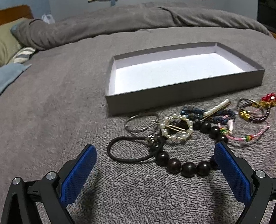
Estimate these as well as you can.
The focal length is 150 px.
**Say the depth of pixel <75, 29>. Measure in metres. Round it. Leave out the unit.**
0.72

**What's the range from the camera to the shallow grey box seen at <185, 91> (metres)? Round it. Leave out the unit.**
0.20

**Which is further off, the rolled grey duvet seen at <131, 18> or the pearl hair pin seen at <216, 108>?**
rolled grey duvet

**Depth reading at pixel <56, 30> (metres)? Round it. Leave out the unit.**
0.74

**How far is pixel <125, 21> from me, looking through this camera (metres)? Round it. Leave out the unit.**
0.70

**How far away from the viewer does pixel <184, 0> sit (metres)? Round it. Leave out the unit.**
1.78

**Report the depth value at pixel <191, 123>. Measure in metres. Round it. Leave out the unit.**
0.17

**is pixel <83, 59> closer than 0.9m to the camera**
Yes.

